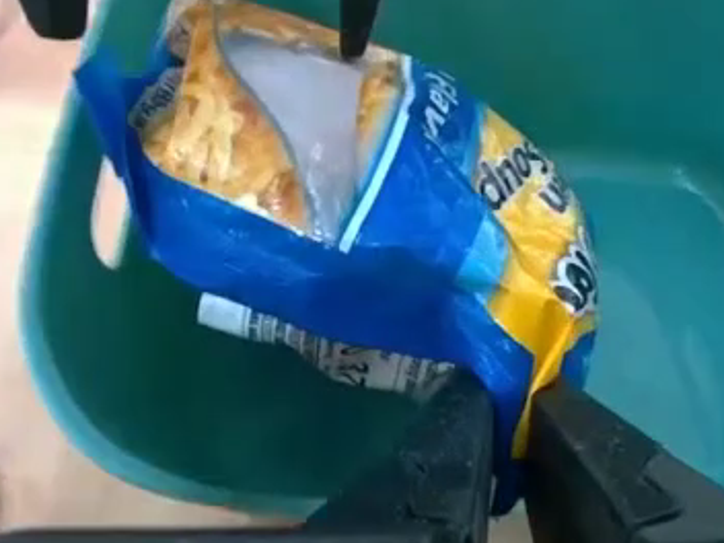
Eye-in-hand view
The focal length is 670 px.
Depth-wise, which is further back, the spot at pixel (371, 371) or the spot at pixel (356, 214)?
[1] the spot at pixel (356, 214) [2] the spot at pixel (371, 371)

2

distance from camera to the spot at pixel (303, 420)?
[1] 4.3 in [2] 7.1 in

2

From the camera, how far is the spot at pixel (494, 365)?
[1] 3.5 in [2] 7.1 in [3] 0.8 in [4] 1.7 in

1

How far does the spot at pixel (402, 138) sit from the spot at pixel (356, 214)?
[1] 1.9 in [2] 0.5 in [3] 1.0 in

2

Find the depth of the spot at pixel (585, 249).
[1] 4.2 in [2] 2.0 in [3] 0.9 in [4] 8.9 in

1

